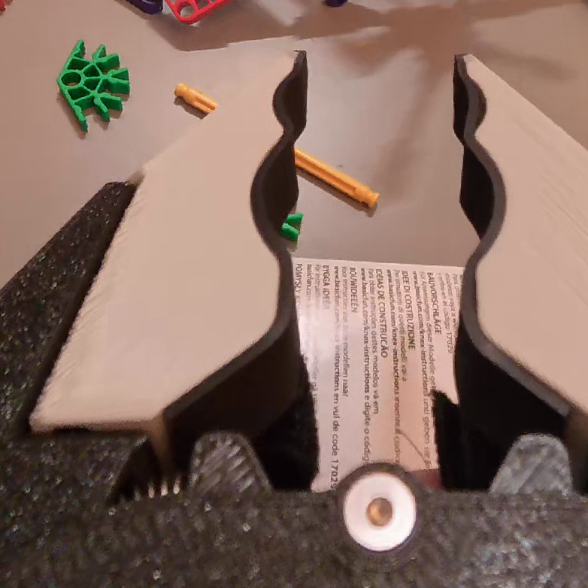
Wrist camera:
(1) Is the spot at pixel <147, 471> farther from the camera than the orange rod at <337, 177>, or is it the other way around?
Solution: The orange rod at <337, 177>.
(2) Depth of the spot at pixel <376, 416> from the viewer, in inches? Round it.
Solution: 7 inches.
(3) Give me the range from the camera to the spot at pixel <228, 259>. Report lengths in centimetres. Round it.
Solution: 8 centimetres.
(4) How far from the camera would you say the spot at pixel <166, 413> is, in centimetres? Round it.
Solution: 7 centimetres.
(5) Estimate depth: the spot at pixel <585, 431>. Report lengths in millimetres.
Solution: 66 millimetres.
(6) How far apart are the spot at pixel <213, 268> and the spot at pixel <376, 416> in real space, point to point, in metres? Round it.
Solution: 0.11 metres.
